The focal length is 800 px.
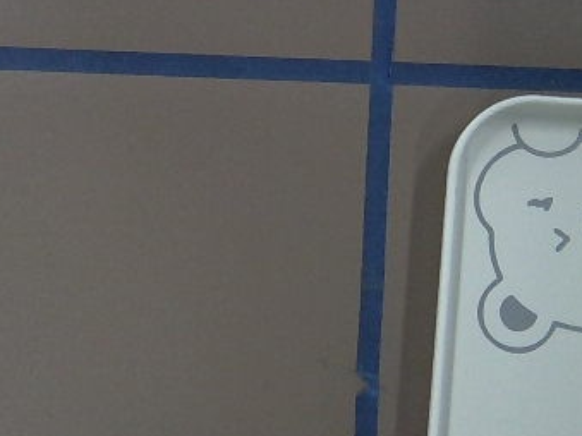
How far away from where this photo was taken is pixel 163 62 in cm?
34.0

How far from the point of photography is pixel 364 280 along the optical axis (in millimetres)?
352

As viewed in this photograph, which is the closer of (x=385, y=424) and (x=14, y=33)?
(x=14, y=33)

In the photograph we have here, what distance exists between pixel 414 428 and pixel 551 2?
0.636 ft

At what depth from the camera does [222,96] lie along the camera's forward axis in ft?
1.126

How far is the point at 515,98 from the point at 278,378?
156 millimetres

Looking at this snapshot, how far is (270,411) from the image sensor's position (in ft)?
1.153

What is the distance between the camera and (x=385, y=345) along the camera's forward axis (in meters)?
0.354

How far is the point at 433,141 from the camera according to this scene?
0.352m

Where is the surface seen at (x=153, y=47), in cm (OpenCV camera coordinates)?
(-5.9, -7.4, 34.0)

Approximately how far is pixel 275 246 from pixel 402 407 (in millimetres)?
90

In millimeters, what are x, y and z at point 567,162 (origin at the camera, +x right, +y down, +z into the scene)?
(119, -24, 356)

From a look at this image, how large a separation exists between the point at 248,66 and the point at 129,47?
5.2 centimetres

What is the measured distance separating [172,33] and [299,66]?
0.057 m

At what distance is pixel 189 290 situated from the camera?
0.346 metres

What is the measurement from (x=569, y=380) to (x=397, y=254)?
0.304ft

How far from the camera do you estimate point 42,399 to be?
1.125 ft

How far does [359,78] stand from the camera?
34.8 centimetres

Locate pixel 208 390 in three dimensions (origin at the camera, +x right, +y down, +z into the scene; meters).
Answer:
(-0.036, 0.076, 0.349)
